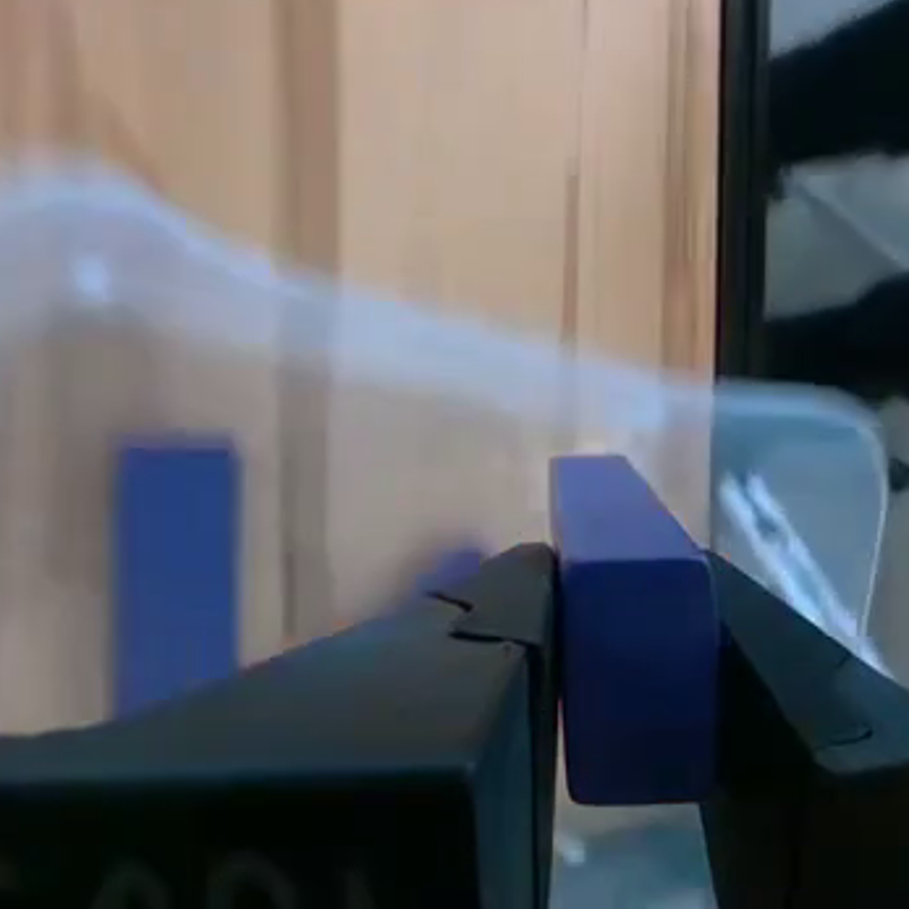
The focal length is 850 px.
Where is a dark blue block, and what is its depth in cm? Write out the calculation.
Pixel: (640, 611)
Endpoints: (561, 633), (718, 624)
Span in the image = √((718 - 561)² + (633 - 624)²) = 157 px
Real span ≈ 1.5 cm
Distance = focal length · real span / span in the image = 850 · 1.5 / 157 = 8.1 cm
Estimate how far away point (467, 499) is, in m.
0.237
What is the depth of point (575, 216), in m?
0.248
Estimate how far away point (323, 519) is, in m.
0.215
